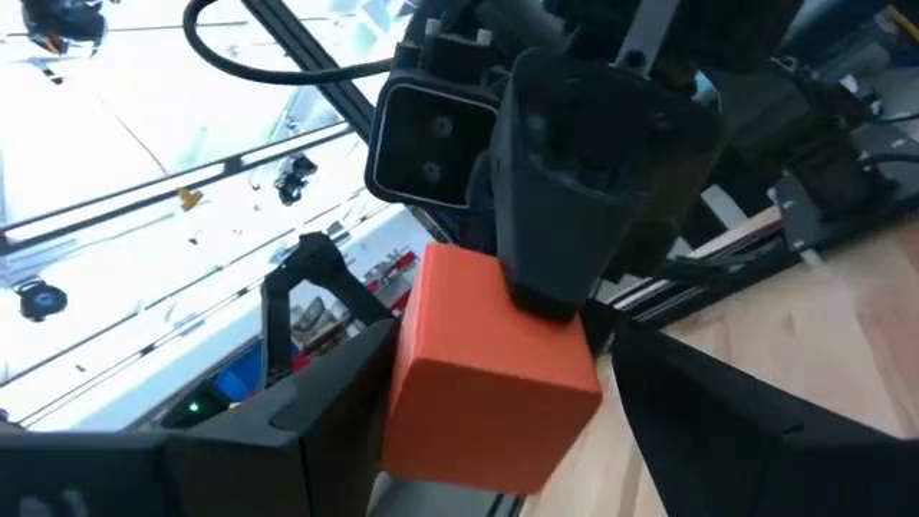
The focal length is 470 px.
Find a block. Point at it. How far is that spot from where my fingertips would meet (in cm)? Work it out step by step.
Where the fingertips would meet: pixel (511, 341), depth ≈ 10.9 cm
Block: pixel (481, 375), depth ≈ 7.2 cm
Ahead = object depth − fingertip depth = 7.2 − 10.9 = -3.7 cm
Right of the fingertips ≈ -0.8 cm
Down from the fingertips ≈ -0.1 cm
Straight-line distance = √(ahead² + right² + down²) = √((-3.7)² + (-0.8)² + (-0.1)²) = 3.8 cm
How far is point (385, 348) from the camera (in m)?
0.09
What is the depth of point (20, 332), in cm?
309.6
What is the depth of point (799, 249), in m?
0.45
